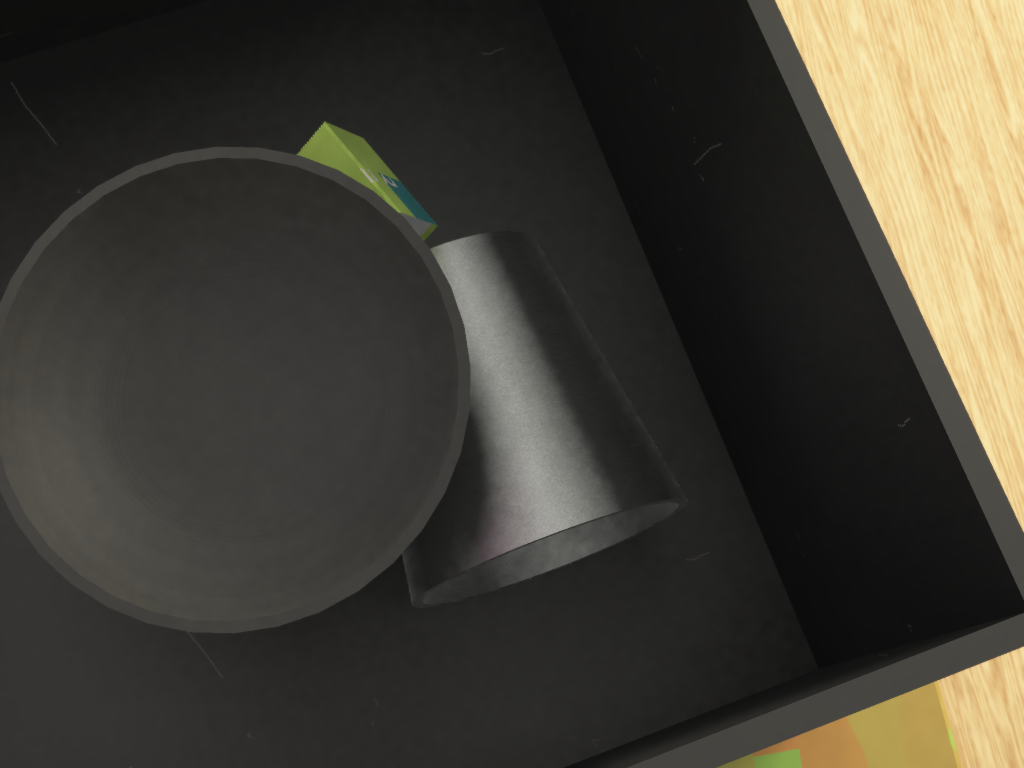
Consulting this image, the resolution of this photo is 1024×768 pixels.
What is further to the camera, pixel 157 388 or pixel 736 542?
pixel 736 542

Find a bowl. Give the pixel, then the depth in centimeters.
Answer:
(228,389), 37.5 centimeters

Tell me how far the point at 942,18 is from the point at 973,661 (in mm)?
1223

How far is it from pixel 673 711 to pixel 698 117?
183mm

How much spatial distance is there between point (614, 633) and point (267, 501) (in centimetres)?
12.7

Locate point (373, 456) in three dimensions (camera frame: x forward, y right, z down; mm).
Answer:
(370, -37, 19)

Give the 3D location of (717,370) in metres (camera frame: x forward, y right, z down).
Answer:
(0.433, 0.064, -0.004)

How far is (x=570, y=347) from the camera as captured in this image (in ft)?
1.27

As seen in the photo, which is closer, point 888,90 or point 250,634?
point 250,634

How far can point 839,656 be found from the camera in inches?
16.14

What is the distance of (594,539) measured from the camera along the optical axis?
1.431 ft

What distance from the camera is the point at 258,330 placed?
1.238ft

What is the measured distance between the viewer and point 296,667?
0.43m

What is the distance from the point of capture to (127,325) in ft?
1.23

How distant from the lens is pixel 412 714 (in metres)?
0.43

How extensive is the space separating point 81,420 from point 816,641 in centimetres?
22.8

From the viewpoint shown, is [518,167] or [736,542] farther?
[518,167]

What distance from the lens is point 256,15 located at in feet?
1.61
